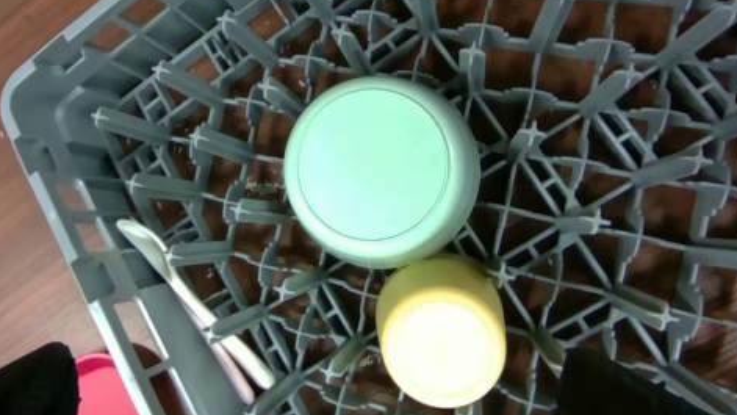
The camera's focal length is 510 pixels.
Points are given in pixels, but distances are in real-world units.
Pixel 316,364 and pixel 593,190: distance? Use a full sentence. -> The real-world distance between pixel 316,364 and pixel 593,190 is approximately 0.219 metres.
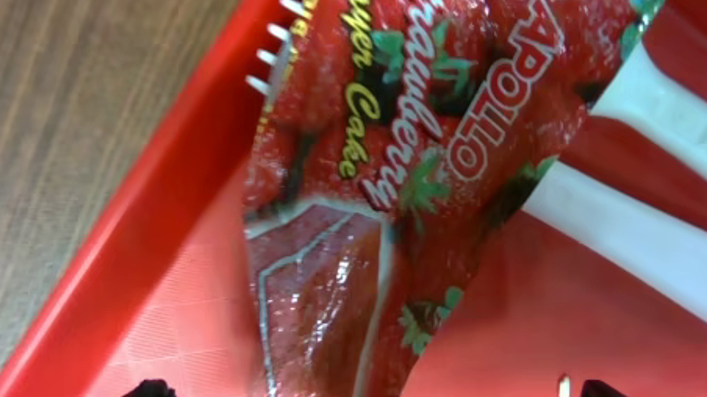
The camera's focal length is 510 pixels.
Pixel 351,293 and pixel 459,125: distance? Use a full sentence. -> The real-world distance between pixel 351,293 and pixel 459,125 is approximately 0.039 metres.
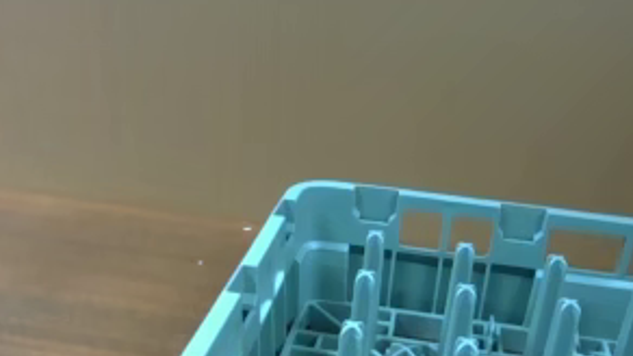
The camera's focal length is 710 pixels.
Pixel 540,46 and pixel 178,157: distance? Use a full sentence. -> The real-world distance between pixel 540,46 and pixel 178,157 is approximately 0.325 metres.
